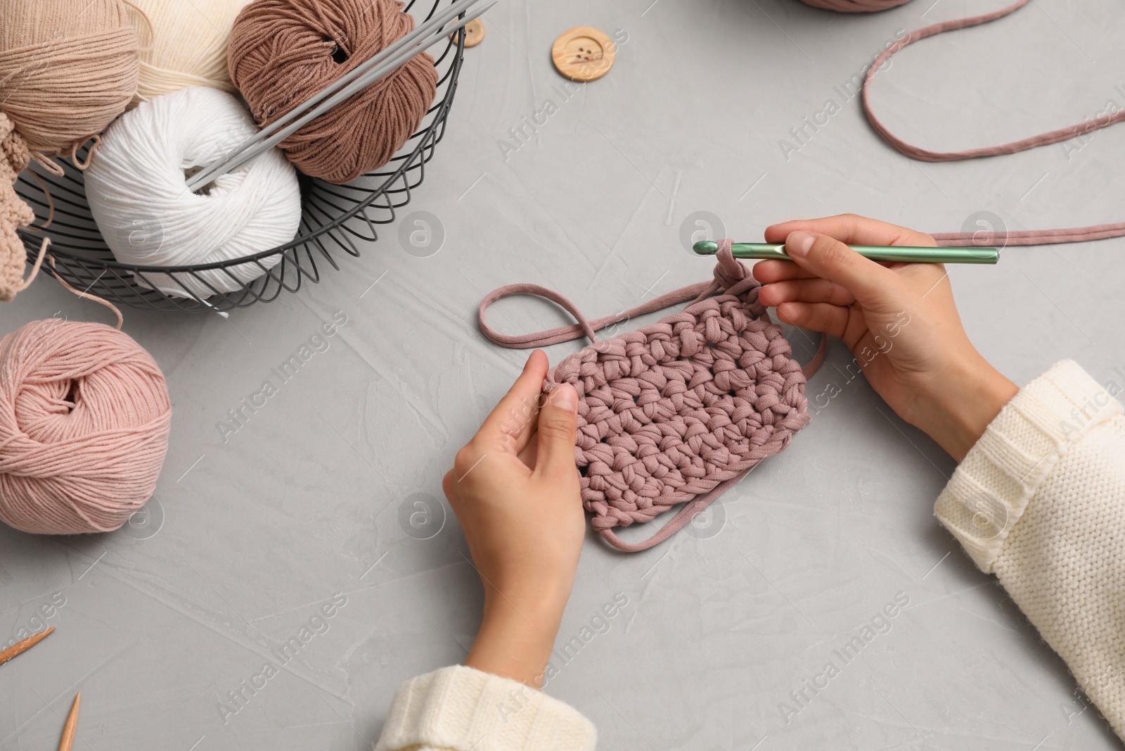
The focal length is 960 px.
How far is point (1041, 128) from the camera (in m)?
0.606
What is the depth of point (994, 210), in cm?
59.1
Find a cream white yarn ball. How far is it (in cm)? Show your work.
Position in the image: (180, 213)
Edge pixels: (106, 131), (279, 258)
Size in pixels = √((279 − 106)² + (258 − 131)²) = 215 px
Physical size ≈ 10.5 cm
Depth = focal length × physical size / size in pixels = 960 × 10.5 / 215 = 46.9 cm
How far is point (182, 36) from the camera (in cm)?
47.7
